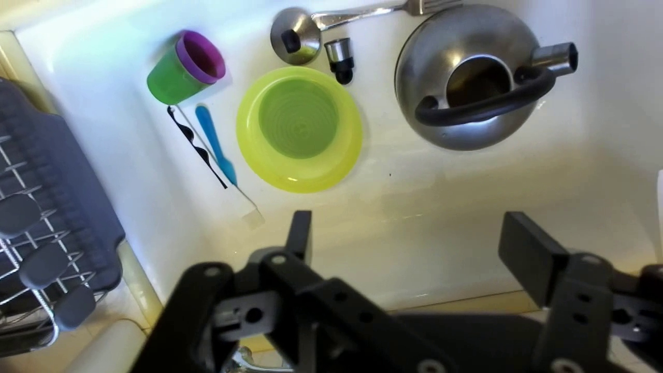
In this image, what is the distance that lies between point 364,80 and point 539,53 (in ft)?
0.764

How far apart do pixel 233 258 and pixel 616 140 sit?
2.102 feet

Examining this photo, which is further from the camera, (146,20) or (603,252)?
(146,20)

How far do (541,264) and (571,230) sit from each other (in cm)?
49.7

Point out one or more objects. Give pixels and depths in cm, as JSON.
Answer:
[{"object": "lime bowl", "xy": [300, 119], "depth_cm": 56.0}]

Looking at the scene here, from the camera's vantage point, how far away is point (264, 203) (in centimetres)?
67.4

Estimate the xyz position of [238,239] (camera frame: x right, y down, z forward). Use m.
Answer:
(-0.179, 0.096, 0.705)

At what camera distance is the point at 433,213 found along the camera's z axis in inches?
25.02

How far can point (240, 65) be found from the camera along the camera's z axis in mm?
588

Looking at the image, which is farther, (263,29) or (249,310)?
(263,29)

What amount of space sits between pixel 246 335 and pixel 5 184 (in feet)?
1.607

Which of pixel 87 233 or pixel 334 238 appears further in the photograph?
pixel 334 238

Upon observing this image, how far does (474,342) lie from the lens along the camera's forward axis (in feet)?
0.282

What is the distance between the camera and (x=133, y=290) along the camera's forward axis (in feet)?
1.862

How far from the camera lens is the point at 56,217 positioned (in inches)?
19.27

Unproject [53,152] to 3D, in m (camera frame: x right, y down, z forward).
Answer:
(-0.345, -0.044, 0.468)

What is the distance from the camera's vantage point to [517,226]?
0.495ft

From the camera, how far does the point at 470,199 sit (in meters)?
0.620
